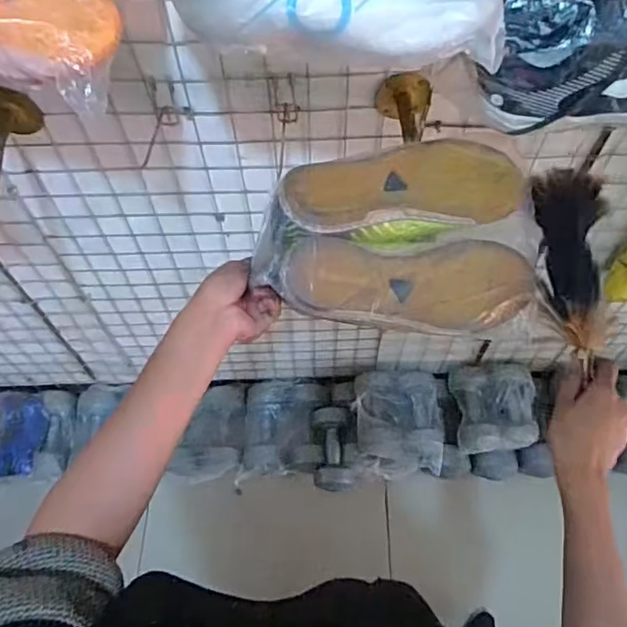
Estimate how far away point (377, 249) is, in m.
0.541
